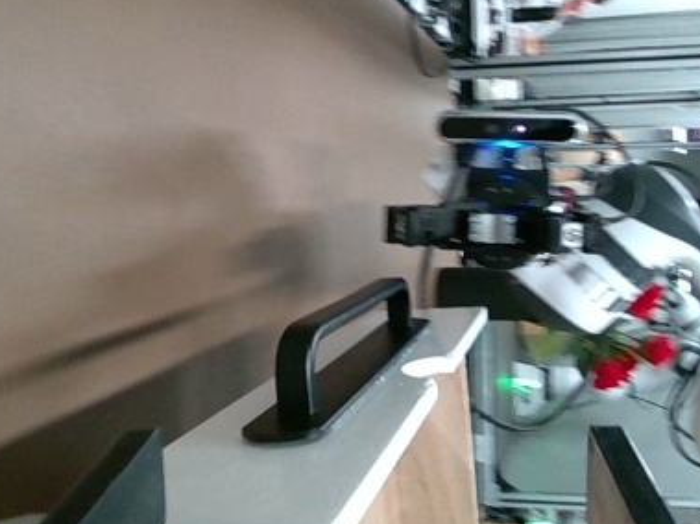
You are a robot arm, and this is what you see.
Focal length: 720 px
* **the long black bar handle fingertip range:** 0.168 m
